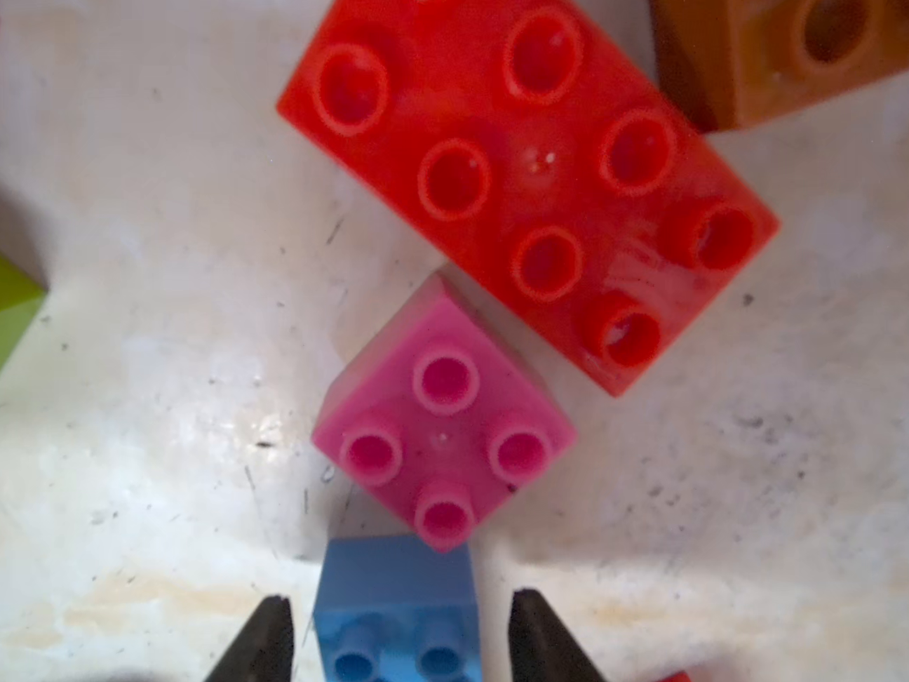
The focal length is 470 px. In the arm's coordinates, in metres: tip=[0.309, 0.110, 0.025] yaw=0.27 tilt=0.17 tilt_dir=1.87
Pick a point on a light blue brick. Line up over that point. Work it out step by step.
Light blue brick: pixel (399, 676)
Spot straight below the gripper: (396, 637)
Offset right in the picture ≈ 0.000 m
Offset up in the picture ≈ -0.002 m
Picture right, in the arm's axes = (cos(yaw), sin(yaw)) = (cos(0.27), sin(0.27)) = (0.964, 0.267)
Picture up, in the arm's axes = (-sin(yaw), cos(yaw)) = (-0.267, 0.964)
Move = offset right · picture right + offset up · picture up = 0.000 · (0.964, 0.267) + (-0.002) · (-0.267, 0.964) = (0.001, -0.002) m
New position = tip + move = (0.309, 0.110) + (0.001, -0.002) = (0.310, 0.108) m
Distance to move = √(0.001² + (-0.002)²) = 0.002 m
Lined up before moving (within 0.02 m)? 0.002 < 0.02, so yes
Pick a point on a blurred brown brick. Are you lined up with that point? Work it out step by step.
Blurred brown brick: pixel (824, 33)
Spot straight below the gripper: (396, 637)
Offset right in the picture ≈ 0.050 m
Offset up in the picture ≈ 0.096 m
Picture right, in the arm's axes = (cos(yaw), sin(yaw)) = (cos(0.27), sin(0.27)) = (0.964, 0.267)
Picture up, in the arm's axes = (-sin(yaw), cos(yaw)) = (-0.267, 0.964)
Move = offset right · picture right + offset up · picture up = 0.050 · (0.964, 0.267) + 0.096 · (-0.267, 0.964) = (0.023, 0.106) m
New position = tip + move = (0.309, 0.110) + (0.023, 0.106) = (0.332, 0.216) m
Distance to move = √(0.023² + 0.106²) = 0.108 m
Lined up (within 0.02 m)? 0.108 ≥ 0.02, so no
